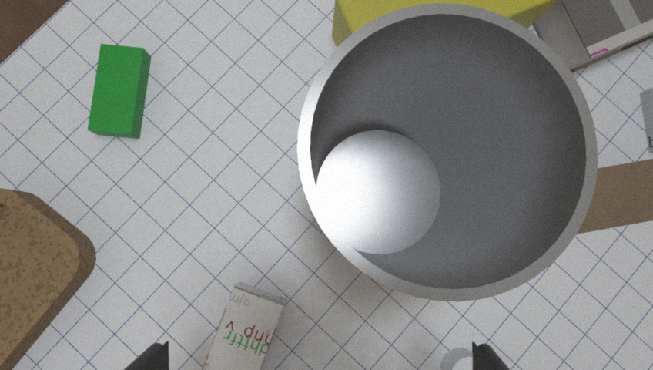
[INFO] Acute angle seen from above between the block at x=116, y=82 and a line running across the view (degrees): 85°
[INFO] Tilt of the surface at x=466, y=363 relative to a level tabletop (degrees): 0°
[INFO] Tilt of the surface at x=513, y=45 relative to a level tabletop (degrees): 90°
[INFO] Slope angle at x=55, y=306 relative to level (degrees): 89°
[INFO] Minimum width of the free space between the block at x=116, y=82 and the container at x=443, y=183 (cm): 9.9 centimetres
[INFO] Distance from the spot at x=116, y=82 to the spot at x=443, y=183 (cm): 18.6 centimetres
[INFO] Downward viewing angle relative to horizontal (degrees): 83°
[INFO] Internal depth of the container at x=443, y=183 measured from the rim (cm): 12.5 centimetres
